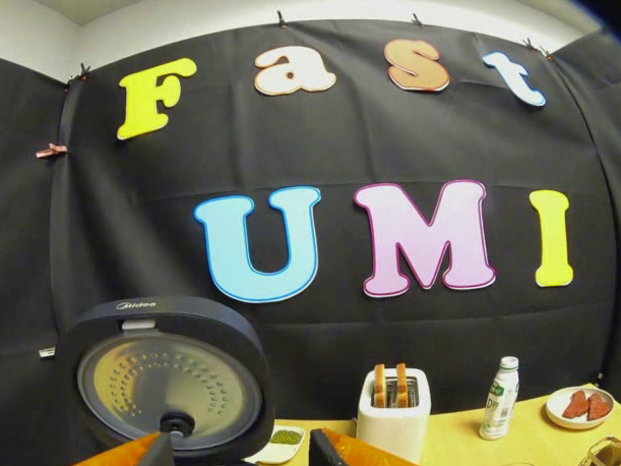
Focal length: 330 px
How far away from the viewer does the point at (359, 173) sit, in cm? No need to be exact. Approximately 85 centimeters.
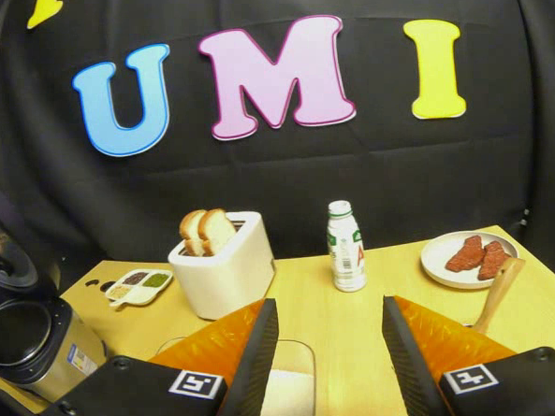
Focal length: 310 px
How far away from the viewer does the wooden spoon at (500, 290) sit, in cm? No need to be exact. Approximately 26 centimeters.
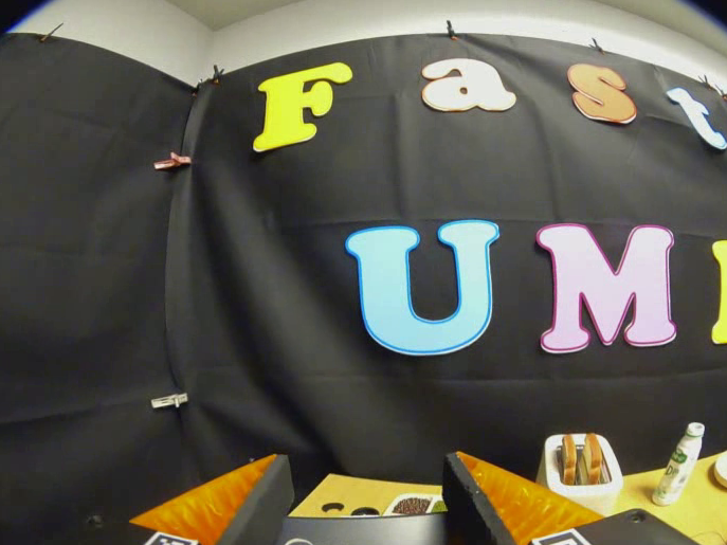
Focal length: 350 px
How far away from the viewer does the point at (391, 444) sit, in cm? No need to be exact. Approximately 69 centimeters.
